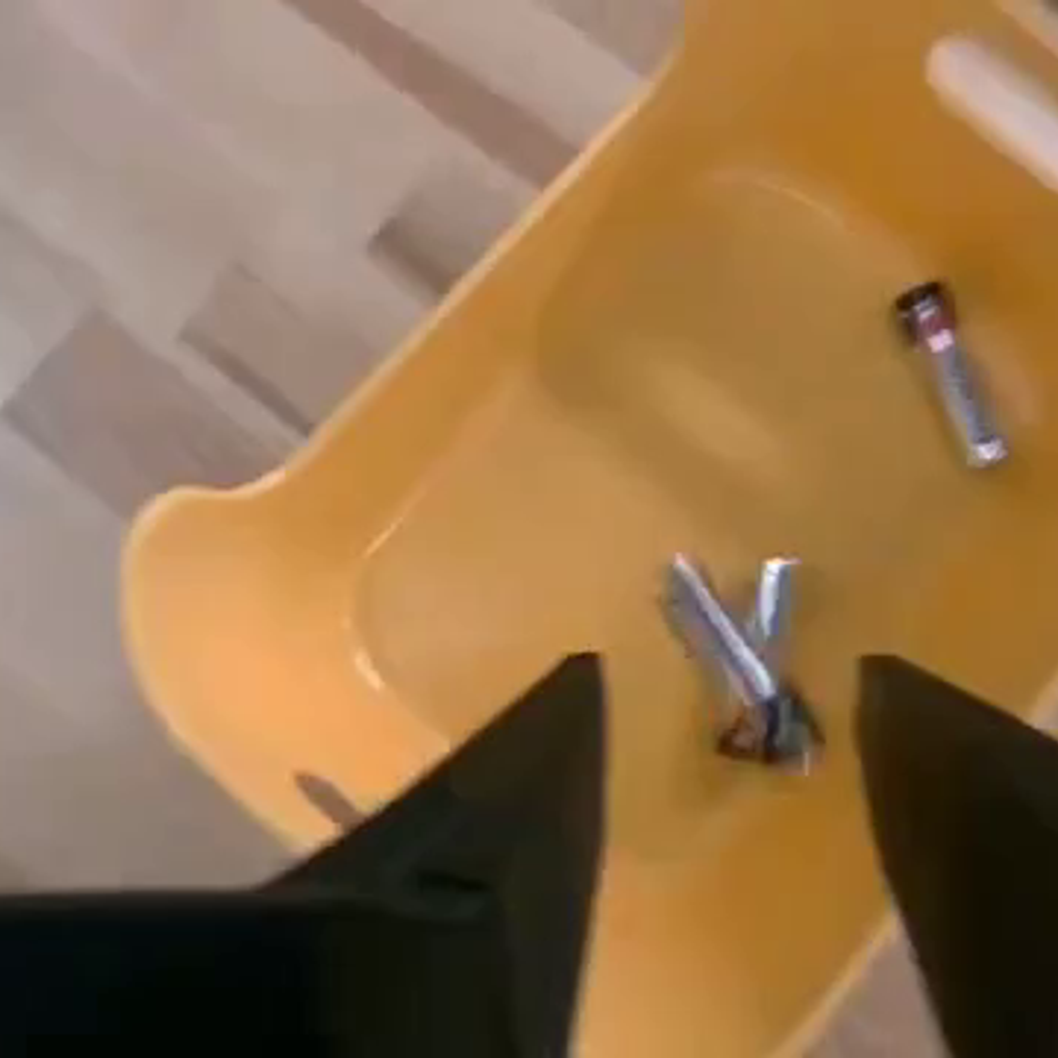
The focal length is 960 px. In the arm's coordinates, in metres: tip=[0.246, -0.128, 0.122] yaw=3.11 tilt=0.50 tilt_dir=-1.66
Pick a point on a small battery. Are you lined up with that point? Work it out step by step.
Small battery: at (921, 307)
Going straight down, the gripper lands at: (680, 678)
Error right in the picture ≈ 0.061 m
Error up in the picture ≈ 0.095 m
Picture right, in the arm's axes = (cos(yaw), sin(yaw)) = (cos(3.11), sin(3.11)) = (-1.000, 0.032)
Picture up, in the arm's axes = (-sin(yaw), cos(yaw)) = (-0.032, -1.000)
Move = error right × picture right + error up × picture up = 0.061 × (-1.000, 0.032) + 0.095 × (-0.032, -1.000) = (-0.064, -0.093) m
New position = tip + move = (0.246, -0.128) + (-0.064, -0.093) = (0.182, -0.221) m
Length of the move = √((-0.064)² + (-0.093)²) = 0.113 m
Lined up (within 0.02 m)? 0.113 ≥ 0.02, so no
